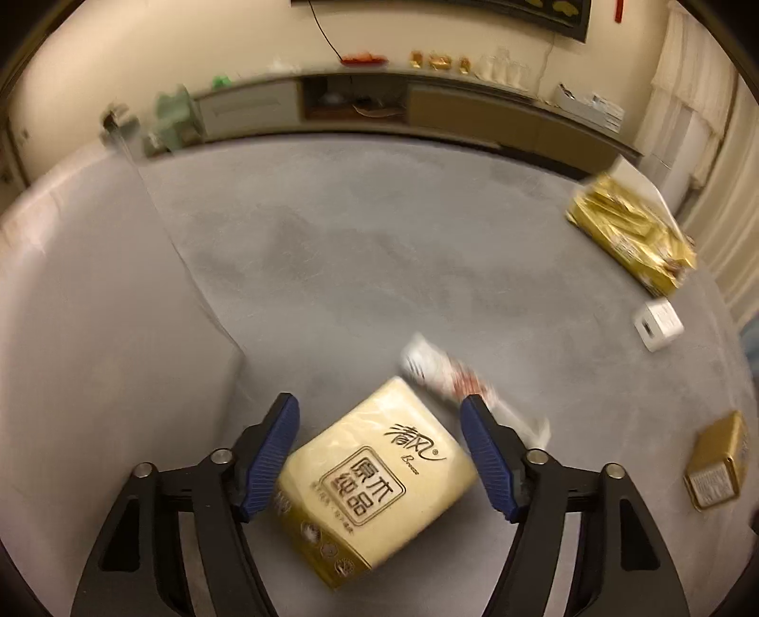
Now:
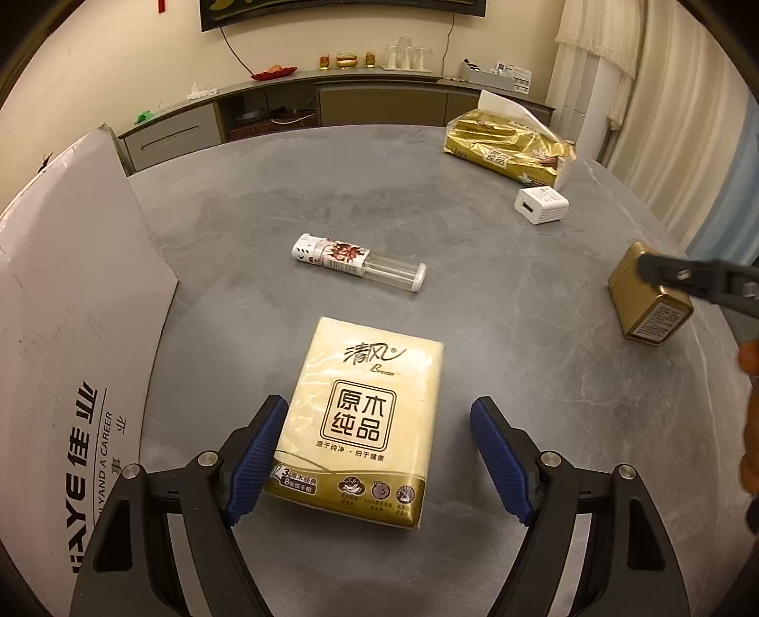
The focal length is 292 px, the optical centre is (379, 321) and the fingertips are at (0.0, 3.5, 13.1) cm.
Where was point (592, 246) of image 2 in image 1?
[688, 380]
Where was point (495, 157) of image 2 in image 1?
[624, 248]
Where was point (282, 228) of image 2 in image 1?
[389, 312]
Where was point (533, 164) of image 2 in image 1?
[659, 268]
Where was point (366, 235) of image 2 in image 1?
[489, 346]
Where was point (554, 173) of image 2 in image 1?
[676, 285]
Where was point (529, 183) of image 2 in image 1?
[649, 288]
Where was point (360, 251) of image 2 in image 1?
[484, 387]
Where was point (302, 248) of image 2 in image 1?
[415, 362]
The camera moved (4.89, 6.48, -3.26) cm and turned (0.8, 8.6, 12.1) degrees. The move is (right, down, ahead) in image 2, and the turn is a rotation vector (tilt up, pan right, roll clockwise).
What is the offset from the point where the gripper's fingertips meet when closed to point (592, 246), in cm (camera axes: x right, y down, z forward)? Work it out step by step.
Match in image 1: (688, 380)
Lens distortion: too large to triangulate
Depth by eye ≈ 20.3 cm
Right of the camera ≈ 19.0 cm
Down from the camera ≈ -6.8 cm
From the fingertips = (right, down, depth) - fingertips = (19.0, -6.8, 20.3) - (0.0, 3.5, 13.1) = (19.0, -10.3, 7.2) cm
Between the fingers? no
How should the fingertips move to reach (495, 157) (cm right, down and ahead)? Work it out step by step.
Match in image 1: (624, 248)
Lens distortion: large, but it has little effect on this depth
Without the rotation = (624, 248) rotated by (-0.8, -8.6, -12.1) degrees = (539, 219)
Disparity in y = 219 - 157 = 62 px
Pixels from centre = 219 - 321 = -102 px
Depth = (focal length · move down - pixels from centre · move ahead) / disparity = (292 · 6.48 - (-102) · (-3.26)) / 62 = (1892.16 - 332.52) / 62 = 1559.64 / 62 = 25.2 cm
Right of the camera ≈ 12.1 cm
Down from the camera ≈ -17.1 cm
From the fingertips = (right, down, depth) - fingertips = (12.1, -17.1, 25.2) - (0.0, 3.5, 13.1) = (12.1, -20.6, 12.1) cm
Between the fingers? no
